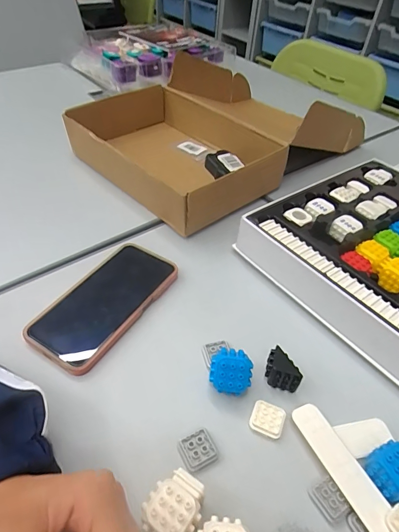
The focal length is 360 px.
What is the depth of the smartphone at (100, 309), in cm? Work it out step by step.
Edges: (149, 251), (48, 358)
True size across the line of sight ≈ 16.2 cm
Size in the image = √((149 − 48)² + (358 − 251)²) = 147 px
Distance from the camera = focal length × true size ÷ size in the image = 360 × 16.2 ÷ 147 = 39.7 cm
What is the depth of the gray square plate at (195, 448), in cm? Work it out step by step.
Edges: (181, 460), (214, 441)
True size across the line of sight ≈ 3.0 cm
Size in the image = √((214 − 181)² + (460 − 441)²) = 38 px
Distance from the camera = focal length × true size ÷ size in the image = 360 × 3.0 ÷ 38 = 28.4 cm
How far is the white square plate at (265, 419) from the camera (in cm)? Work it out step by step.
Edges: (251, 414), (283, 427)
True size across the line of sight ≈ 3.1 cm
Size in the image = √((283 − 251)² + (427 − 414)²) = 35 px
Distance from the camera = focal length × true size ÷ size in the image = 360 × 3.1 ÷ 35 = 31.9 cm
